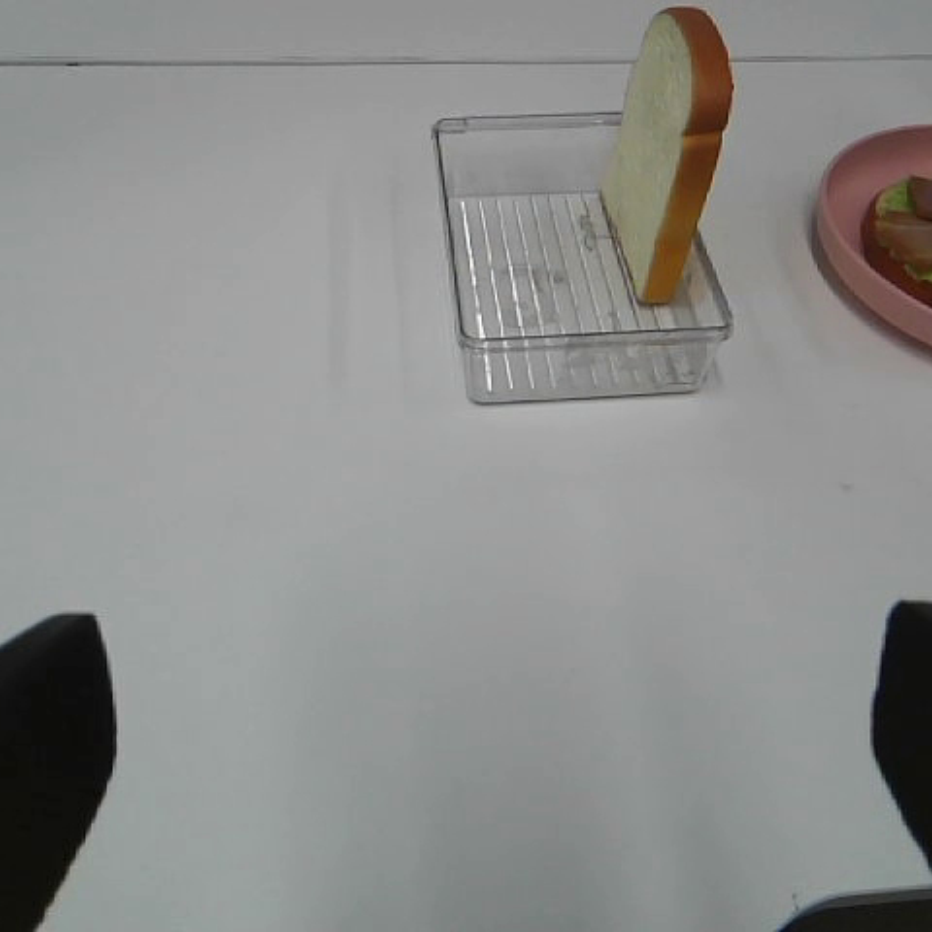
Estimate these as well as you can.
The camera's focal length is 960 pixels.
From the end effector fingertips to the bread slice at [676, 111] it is 40 centimeters.
